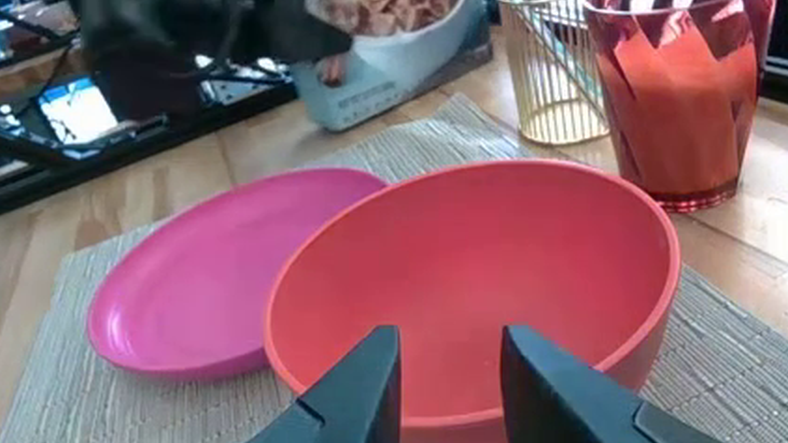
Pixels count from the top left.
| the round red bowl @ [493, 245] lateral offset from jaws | Right by 3.0 centimetres |
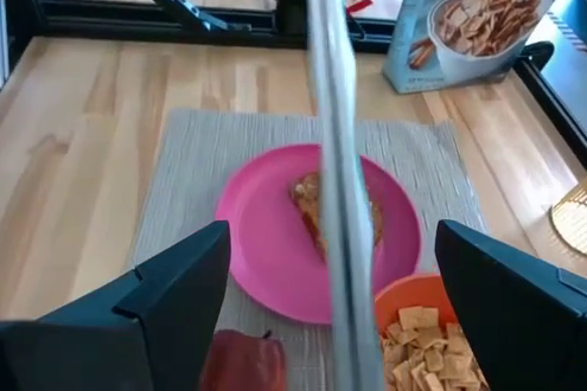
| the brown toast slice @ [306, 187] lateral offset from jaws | Left by 1.1 centimetres |
